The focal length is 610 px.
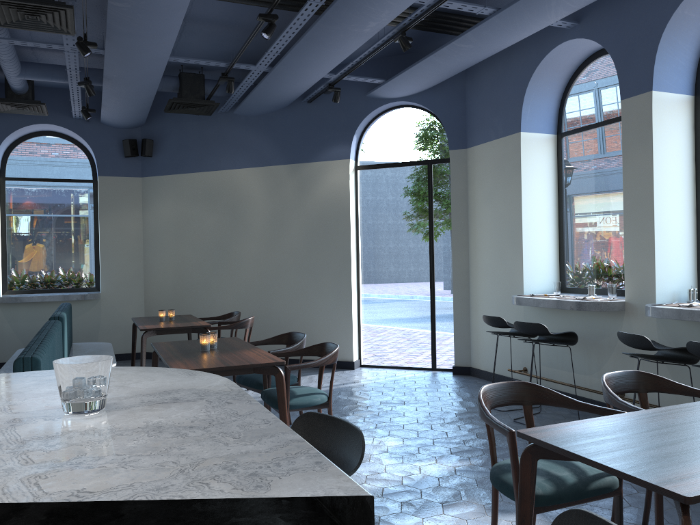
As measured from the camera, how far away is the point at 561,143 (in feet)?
21.0

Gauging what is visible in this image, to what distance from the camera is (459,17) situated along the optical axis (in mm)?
6130

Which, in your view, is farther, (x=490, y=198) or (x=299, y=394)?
(x=490, y=198)

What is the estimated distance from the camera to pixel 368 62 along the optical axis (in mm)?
7610

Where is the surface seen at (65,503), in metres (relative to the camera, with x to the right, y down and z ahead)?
(-0.44, 0.37, 0.94)

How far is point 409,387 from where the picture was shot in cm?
658

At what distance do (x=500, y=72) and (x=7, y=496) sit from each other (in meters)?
6.58

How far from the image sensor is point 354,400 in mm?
6022

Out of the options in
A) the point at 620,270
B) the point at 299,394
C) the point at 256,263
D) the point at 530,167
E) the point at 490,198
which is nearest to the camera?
the point at 299,394

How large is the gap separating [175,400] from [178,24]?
15.4ft

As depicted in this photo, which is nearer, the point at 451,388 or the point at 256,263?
the point at 451,388

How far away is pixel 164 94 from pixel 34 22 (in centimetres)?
385

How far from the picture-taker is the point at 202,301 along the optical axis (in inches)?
338

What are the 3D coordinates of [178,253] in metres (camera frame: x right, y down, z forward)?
(-2.47, -0.12, 8.73)

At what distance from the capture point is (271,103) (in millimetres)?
7607

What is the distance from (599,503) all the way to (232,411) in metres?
2.95

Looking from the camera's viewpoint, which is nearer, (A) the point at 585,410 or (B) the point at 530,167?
(A) the point at 585,410

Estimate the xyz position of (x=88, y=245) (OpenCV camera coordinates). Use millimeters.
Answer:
(-3937, -262, 9129)

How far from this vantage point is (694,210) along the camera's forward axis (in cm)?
497

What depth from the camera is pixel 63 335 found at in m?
5.37

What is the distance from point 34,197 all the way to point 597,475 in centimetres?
866

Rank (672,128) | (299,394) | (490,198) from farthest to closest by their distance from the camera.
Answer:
(490,198) → (672,128) → (299,394)

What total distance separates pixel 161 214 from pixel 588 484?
754 cm
